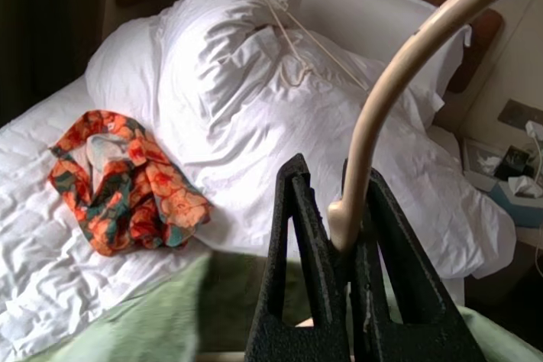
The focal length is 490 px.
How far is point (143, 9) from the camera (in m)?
1.575
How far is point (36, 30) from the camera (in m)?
1.929
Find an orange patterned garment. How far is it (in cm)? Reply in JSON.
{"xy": [131, 198], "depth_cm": 98.2}
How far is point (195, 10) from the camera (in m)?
1.110
